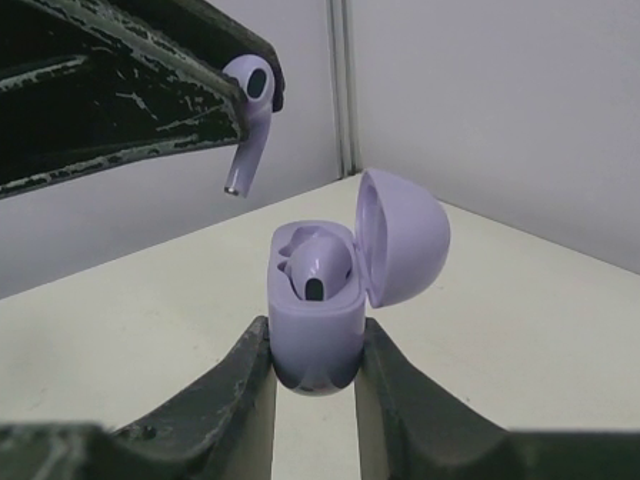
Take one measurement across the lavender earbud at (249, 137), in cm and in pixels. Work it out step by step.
Actual size ~ 2.9 cm
Endpoints: (249, 56), (250, 186)
Size in the image = sqrt((250 - 249)**2 + (186 - 56)**2) = 130 px
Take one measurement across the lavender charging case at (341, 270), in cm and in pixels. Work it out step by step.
Actual size ~ 4.6 cm
Endpoints: (273, 355), (413, 184)
Size in the image = sqrt((413 - 273)**2 + (355 - 184)**2) = 221 px
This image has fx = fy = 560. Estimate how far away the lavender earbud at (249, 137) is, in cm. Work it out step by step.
Distance from the camera = focal length * actual size / size in the image = 560 * 2.9 / 130 = 12.5 cm
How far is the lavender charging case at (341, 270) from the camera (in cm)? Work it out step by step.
Distance from the camera = focal length * actual size / size in the image = 560 * 4.6 / 221 = 11.7 cm
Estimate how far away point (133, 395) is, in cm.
50.5
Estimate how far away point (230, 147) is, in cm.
88.3
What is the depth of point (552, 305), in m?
0.58
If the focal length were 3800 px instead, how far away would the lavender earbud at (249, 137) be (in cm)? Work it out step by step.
Distance from the camera = focal length * actual size / size in the image = 3800 * 2.9 / 130 = 84.8 cm
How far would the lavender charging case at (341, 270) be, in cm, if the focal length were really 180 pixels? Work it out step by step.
Distance from the camera = focal length * actual size / size in the image = 180 * 4.6 / 221 = 3.7 cm
